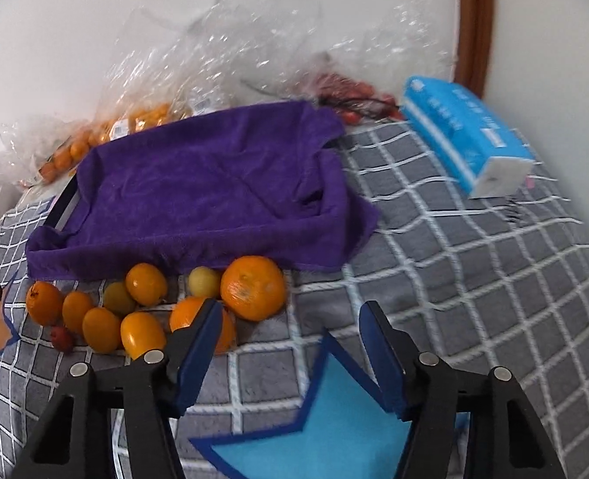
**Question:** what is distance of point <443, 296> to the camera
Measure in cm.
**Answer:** approximately 16.0 cm

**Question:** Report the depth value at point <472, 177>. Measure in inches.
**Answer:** approximately 7.9 in

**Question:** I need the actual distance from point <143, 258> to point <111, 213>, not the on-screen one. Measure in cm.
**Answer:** approximately 12.0 cm

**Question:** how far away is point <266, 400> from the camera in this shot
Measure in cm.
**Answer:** approximately 13.8 cm

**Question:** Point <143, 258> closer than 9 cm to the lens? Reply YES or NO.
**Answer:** NO

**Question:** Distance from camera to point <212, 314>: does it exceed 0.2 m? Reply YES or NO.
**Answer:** NO

